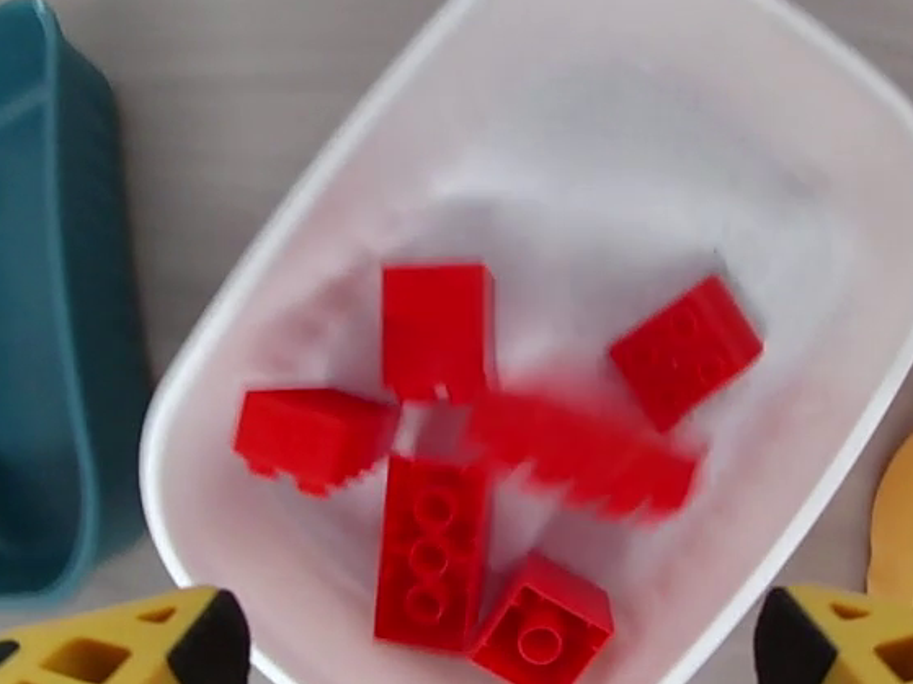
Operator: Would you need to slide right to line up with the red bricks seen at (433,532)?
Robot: no
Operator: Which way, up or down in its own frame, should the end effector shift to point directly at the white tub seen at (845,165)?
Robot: up
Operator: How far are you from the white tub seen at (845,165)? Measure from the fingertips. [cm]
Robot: 16.0 cm
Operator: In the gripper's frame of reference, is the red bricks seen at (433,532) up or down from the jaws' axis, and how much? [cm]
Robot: down by 7.6 cm
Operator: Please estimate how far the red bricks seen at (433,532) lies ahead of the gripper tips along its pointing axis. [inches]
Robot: 3.6 in
